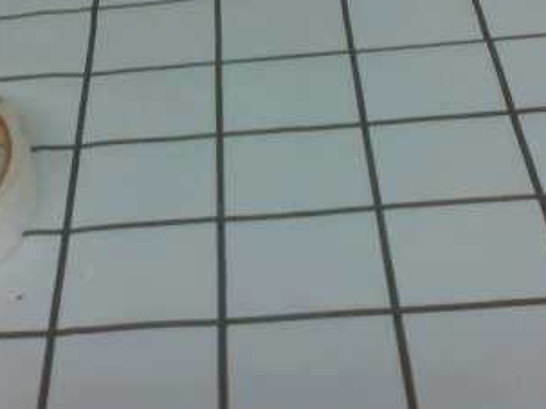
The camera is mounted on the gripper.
So how far is pixel [388, 175] from pixel [45, 287]? Give it in cm. Return JSON.
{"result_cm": 10.7}
How far from the camera would you say pixel [334, 269] is? Give it in cm. Return JSON.
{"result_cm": 30.6}
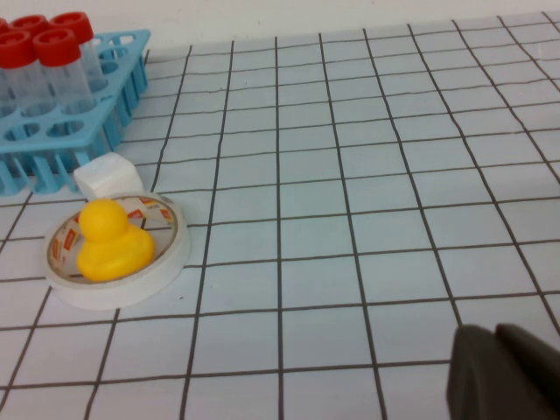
So how far is pixel [14, 44] from pixel [17, 343]? Give it in cm. Return JSON.
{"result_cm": 19.6}
How far from the camera would you say pixel [380, 101] is? Give it in cm. Return JSON.
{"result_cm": 45.0}
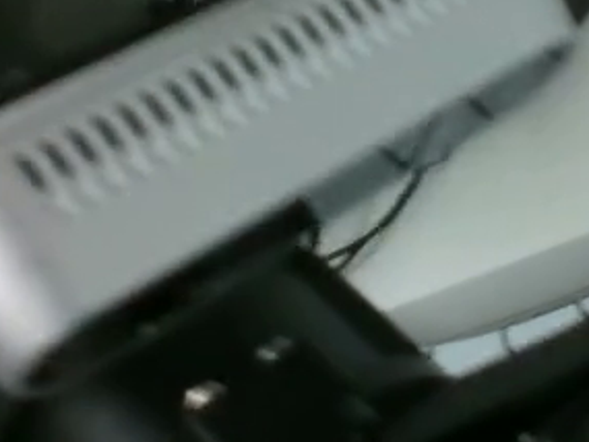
So how far is pixel [453, 248] from pixel [435, 170]? Give it in cm. Return JSON.
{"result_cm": 9.7}
How far from the camera would you say pixel [362, 286] is? Give it in cm. Return JSON.
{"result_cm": 68.3}
